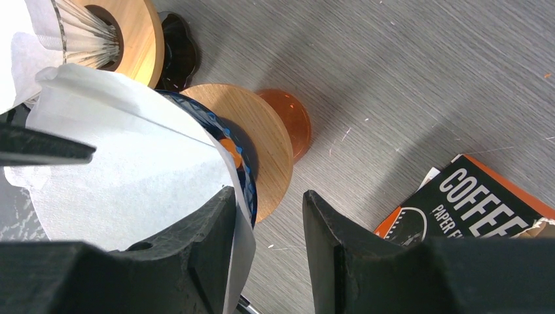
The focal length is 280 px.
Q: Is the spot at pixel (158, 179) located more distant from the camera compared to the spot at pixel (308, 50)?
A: No.
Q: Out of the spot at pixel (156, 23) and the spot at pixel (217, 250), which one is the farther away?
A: spot at pixel (156, 23)
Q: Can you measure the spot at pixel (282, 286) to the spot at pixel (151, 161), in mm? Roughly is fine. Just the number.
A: 304
